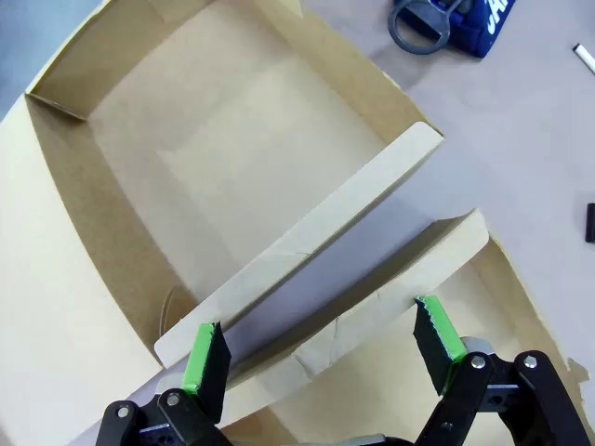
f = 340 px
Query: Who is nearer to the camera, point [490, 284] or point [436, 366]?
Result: point [436, 366]
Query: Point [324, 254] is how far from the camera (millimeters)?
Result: 240
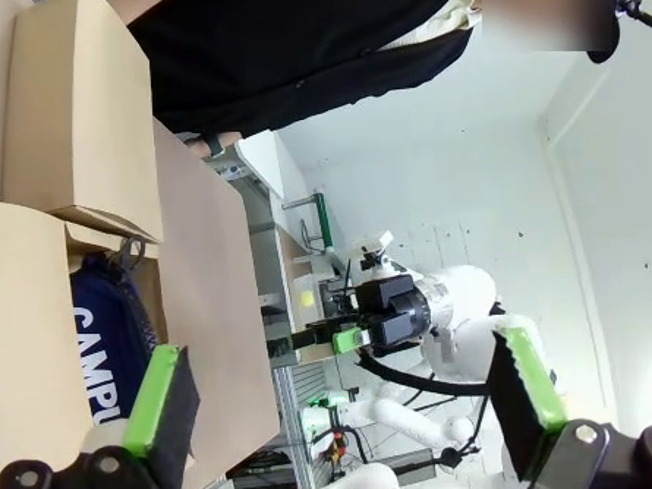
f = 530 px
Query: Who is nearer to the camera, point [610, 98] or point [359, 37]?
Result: point [359, 37]
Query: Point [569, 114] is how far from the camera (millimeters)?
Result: 3441
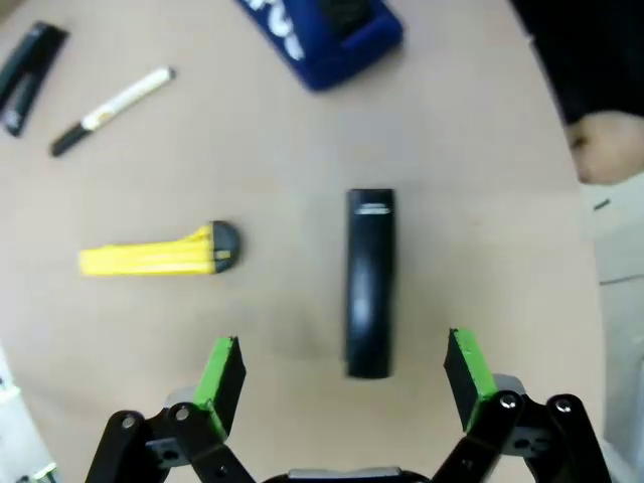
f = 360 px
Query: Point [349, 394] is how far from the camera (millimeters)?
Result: 256
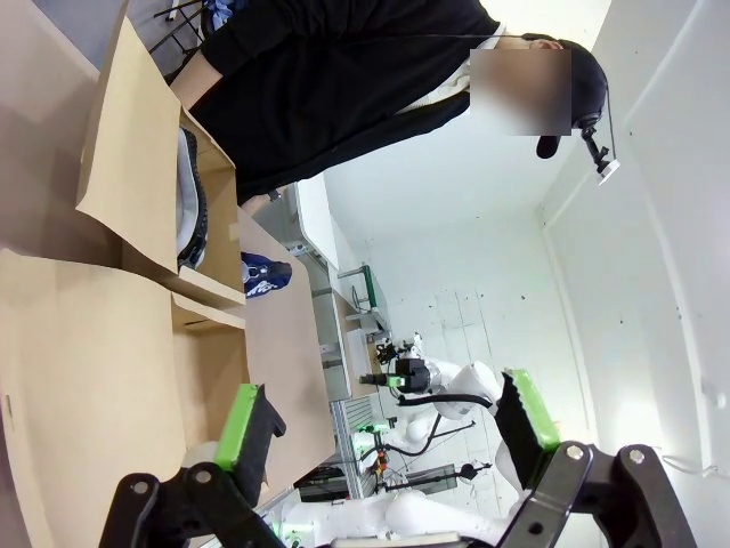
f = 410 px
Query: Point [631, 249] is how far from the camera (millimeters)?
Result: 2458
